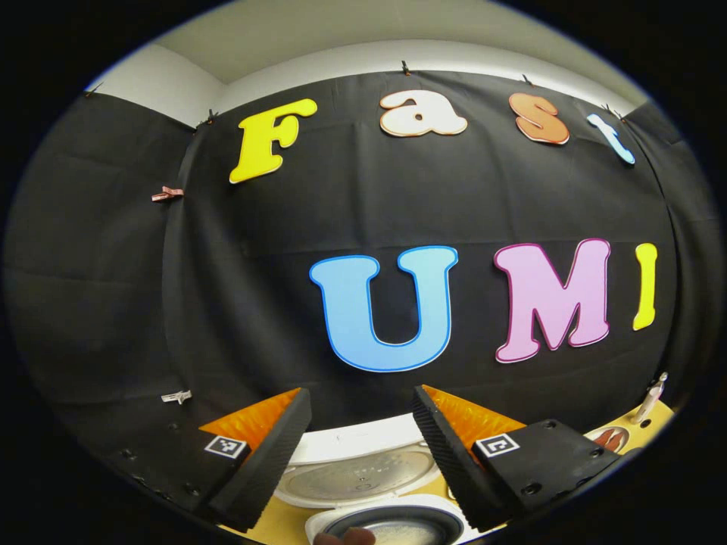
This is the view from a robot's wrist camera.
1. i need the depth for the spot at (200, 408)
about 51.7 centimeters
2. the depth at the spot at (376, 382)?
about 48.3 centimeters
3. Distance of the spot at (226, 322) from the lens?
about 55.3 centimeters
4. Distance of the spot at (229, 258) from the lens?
about 57.0 centimeters
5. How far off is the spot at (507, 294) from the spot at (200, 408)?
about 92.6 centimeters
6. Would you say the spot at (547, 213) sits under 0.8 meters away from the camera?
yes
